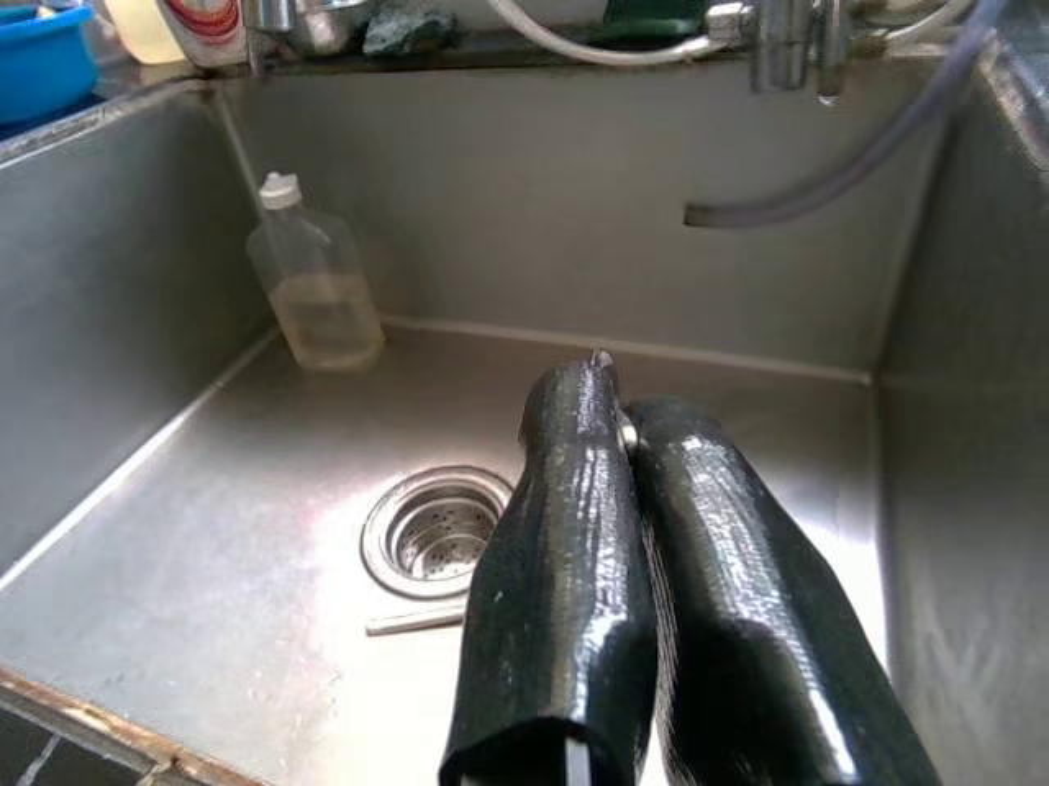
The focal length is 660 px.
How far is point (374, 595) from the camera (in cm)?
40.6
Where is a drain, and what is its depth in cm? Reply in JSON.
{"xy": [428, 531], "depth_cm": 44.8}
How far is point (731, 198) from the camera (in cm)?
43.6
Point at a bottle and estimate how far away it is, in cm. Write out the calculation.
Pixel: (300, 249)
Opposite edges: (269, 174), (354, 369)
Apparent size = √((354 − 269)² + (369 − 174)²) = 213 px
Actual size ≈ 17.2 cm
Depth = focal length × actual size ÷ apparent size = 660 × 17.2 ÷ 213 = 53.3 cm
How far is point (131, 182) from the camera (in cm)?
47.5
